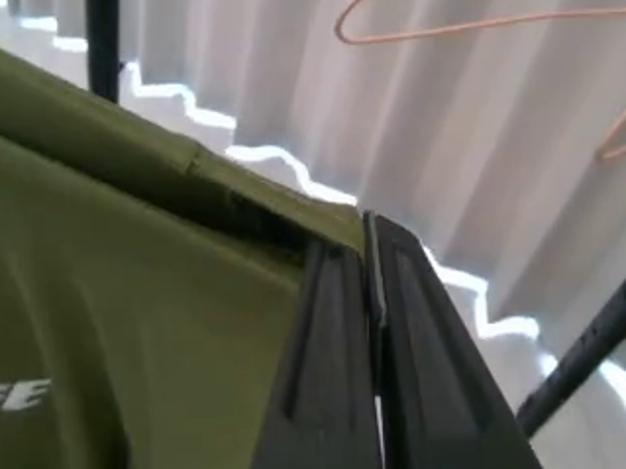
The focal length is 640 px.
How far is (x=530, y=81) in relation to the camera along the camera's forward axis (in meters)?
1.229

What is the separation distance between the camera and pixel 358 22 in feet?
4.588

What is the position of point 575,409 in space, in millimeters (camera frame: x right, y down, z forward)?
(573, 381, 1372)

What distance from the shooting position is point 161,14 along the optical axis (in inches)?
69.40

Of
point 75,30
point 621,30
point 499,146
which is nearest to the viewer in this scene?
point 621,30

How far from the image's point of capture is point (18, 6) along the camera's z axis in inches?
79.32

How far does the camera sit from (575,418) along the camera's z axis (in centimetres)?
135.5

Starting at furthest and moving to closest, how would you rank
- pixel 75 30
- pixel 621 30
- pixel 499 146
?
pixel 75 30 > pixel 499 146 > pixel 621 30

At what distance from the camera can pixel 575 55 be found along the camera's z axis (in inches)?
45.70

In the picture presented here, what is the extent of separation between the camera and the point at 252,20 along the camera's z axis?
154.8 centimetres

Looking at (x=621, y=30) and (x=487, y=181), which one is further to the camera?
(x=487, y=181)

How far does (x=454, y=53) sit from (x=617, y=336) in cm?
84.2

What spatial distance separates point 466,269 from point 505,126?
39.5 centimetres

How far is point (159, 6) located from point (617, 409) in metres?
1.533

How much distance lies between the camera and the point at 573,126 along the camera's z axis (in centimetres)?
122.0

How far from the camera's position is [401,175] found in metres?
1.534

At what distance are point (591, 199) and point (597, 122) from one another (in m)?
0.155

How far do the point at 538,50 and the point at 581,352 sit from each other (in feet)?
2.415

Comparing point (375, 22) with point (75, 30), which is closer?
point (375, 22)

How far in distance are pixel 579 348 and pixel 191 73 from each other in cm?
144.5

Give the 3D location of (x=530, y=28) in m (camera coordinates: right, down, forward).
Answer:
(0.404, -0.382, 1.187)

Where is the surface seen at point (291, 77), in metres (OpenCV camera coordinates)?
(-0.055, -0.398, 1.622)
